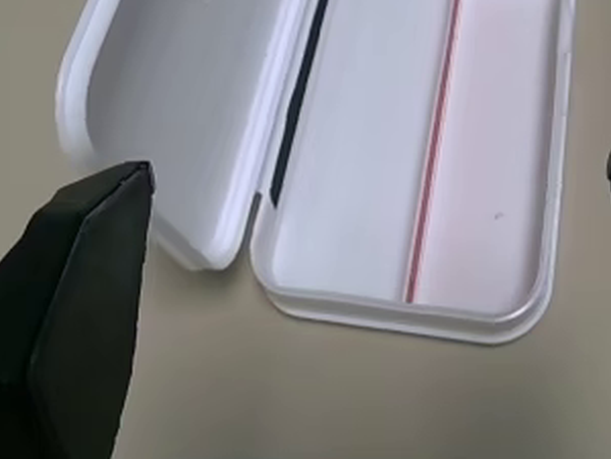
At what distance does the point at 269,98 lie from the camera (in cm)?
25.9

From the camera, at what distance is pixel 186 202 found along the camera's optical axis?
219mm

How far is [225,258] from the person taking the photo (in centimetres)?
23.2

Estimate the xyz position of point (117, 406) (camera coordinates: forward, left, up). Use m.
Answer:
(0.107, 0.024, -0.023)

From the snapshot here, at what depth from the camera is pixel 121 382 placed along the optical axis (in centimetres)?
10.9

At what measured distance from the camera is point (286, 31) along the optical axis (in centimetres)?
26.9

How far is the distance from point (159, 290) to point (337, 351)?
6.0 centimetres

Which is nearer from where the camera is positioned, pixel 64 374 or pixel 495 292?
pixel 64 374

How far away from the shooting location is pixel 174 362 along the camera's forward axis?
24.3 centimetres

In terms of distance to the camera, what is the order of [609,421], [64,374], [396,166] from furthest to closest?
[396,166] > [609,421] > [64,374]

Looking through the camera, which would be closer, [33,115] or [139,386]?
[139,386]

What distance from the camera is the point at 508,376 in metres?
0.220

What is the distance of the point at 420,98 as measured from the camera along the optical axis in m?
0.263

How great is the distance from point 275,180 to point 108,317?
0.493 feet

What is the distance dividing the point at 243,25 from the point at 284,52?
2.1 centimetres

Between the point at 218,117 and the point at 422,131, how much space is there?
67mm

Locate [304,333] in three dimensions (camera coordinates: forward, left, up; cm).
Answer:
(23.9, 0.0, -2.9)

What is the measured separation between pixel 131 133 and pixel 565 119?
134 millimetres

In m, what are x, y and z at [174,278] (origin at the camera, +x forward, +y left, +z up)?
(0.255, 0.041, -0.014)

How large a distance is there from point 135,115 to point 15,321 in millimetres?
117

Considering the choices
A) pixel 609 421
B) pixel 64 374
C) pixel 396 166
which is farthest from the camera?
pixel 396 166

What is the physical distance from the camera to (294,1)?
27.4 centimetres
